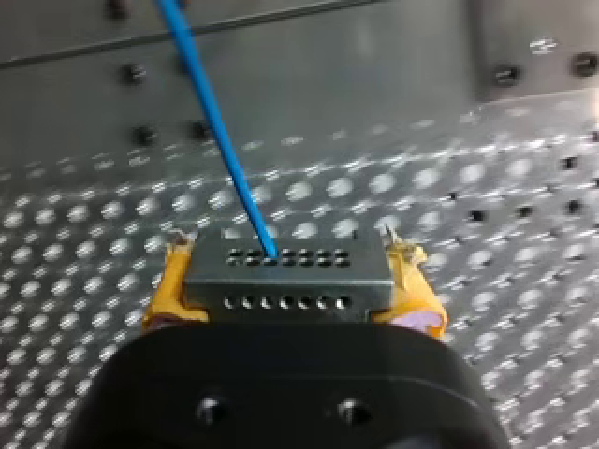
<question>For this image, is the camera closer to the spot at (513, 100) or not, when compared with the grey connector @ (285, 270)? (yes/no)</question>
<answer>No</answer>
<question>Which is nearest the camera out of the spot at (221, 367) and the spot at (495, 304)? Tell me briefly.</question>
<answer>The spot at (221, 367), I think.</answer>
<question>Distance from camera to the spot at (403, 388): does it exceed 20 cm? (yes/no)</question>
<answer>No</answer>
<question>How far does the spot at (581, 133) lie from the point of view of this shot, in cm? A rough figure will do. Tell me briefly.</question>
<answer>Estimated at 25 cm.</answer>
<question>How much further from the camera does the spot at (25, 109) appear to be than the spot at (169, 414), in cm? A rough figure will do. Tell me briefly.</question>
<answer>It's 23 cm deeper.</answer>
